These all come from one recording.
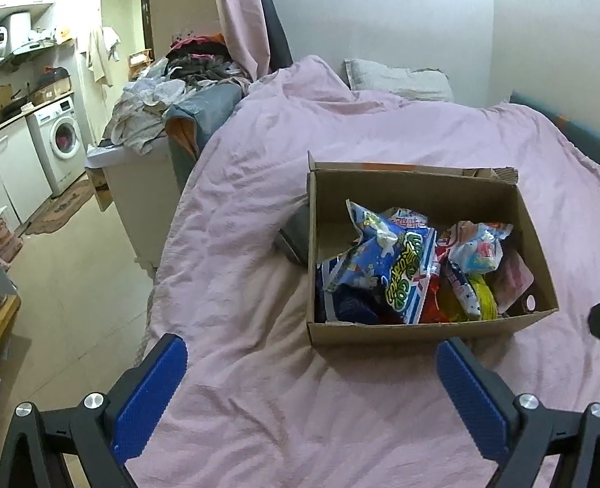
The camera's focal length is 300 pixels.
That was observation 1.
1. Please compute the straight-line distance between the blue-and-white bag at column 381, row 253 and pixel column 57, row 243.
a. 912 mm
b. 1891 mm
b
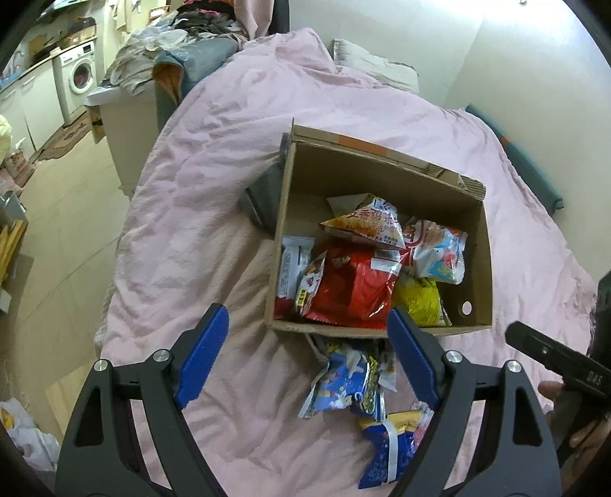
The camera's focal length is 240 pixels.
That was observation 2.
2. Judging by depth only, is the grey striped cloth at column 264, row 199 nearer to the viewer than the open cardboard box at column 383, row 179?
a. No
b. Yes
a
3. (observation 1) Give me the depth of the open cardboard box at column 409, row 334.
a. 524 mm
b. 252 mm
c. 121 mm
b
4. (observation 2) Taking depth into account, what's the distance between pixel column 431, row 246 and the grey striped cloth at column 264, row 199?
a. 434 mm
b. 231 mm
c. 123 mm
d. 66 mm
b
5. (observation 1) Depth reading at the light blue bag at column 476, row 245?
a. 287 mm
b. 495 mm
a
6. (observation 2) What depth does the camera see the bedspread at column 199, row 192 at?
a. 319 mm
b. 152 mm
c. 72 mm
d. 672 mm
a
